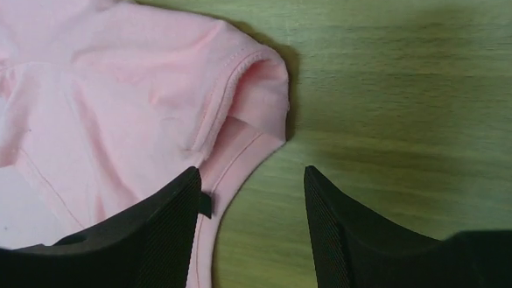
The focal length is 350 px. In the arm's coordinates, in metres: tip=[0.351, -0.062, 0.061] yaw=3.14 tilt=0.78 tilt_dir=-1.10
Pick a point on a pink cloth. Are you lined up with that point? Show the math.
Pink cloth: pixel (122, 92)
Where the gripper would land if lowered straight down: (283, 152)
Offset right in the image ≈ -0.109 m
Offset up in the image ≈ 0.030 m
Image right, in the arm's axes = (cos(yaw), sin(yaw)) = (cos(3.14), sin(3.14)) = (-1.000, 0.002)
Image up, in the arm's axes = (-sin(yaw), cos(yaw)) = (-0.002, -1.000)
Move = offset right * image right + offset up * image up = -0.109 * (-1.000, 0.002) + 0.030 * (-0.002, -1.000) = (0.109, -0.030) m
New position = tip + move = (0.351, -0.062) + (0.109, -0.030) = (0.460, -0.092) m
Distance to move = sqrt(0.109^2 + (-0.030)^2) = 0.113 m
Lined up (within 0.02 m)? 0.113 >= 0.02, so no
